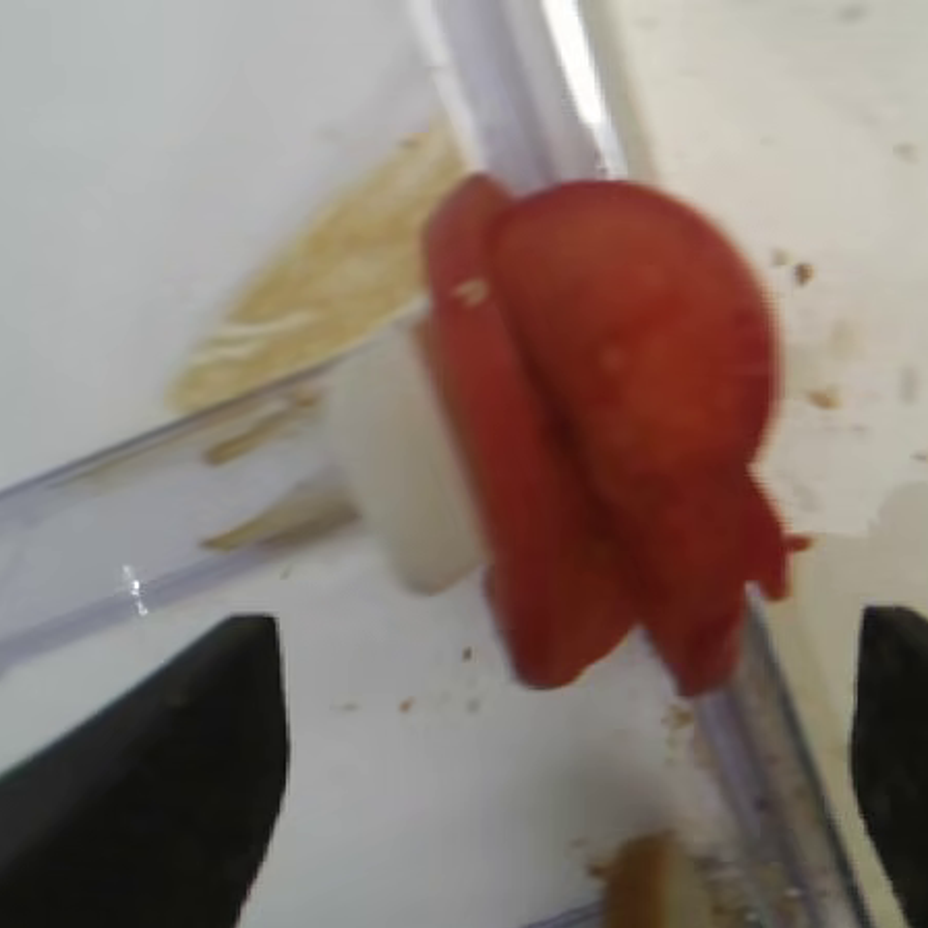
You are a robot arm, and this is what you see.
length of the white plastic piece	1.4 inches
